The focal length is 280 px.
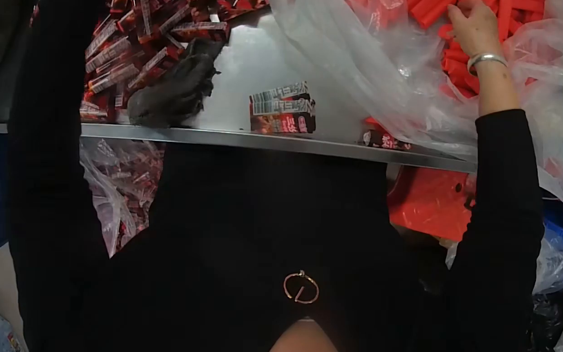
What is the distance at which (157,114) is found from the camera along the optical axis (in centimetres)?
34.1

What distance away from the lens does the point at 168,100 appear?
33.4 cm

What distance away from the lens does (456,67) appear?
14.21 inches

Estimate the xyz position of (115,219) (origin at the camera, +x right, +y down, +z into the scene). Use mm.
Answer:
(-570, 142, 818)

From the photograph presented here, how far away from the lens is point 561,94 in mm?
240

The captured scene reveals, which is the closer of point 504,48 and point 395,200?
point 504,48

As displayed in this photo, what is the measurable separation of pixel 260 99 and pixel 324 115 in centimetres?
9.6

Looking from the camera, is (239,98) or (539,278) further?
(539,278)

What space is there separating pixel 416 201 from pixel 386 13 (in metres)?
0.458

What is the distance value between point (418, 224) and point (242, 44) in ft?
1.844

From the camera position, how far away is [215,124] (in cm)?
38.7

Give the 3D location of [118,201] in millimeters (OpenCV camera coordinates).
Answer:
(-540, 82, 799)

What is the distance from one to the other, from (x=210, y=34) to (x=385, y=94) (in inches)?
9.88

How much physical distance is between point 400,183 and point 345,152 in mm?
327

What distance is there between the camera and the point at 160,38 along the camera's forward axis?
32.8cm

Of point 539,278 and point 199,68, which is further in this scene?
point 539,278

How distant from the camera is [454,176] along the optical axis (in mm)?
608

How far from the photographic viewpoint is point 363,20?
333mm

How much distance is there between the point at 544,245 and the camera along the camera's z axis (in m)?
0.472

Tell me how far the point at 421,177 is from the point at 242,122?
452 mm

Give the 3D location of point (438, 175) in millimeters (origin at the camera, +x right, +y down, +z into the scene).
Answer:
(382, -1, 603)
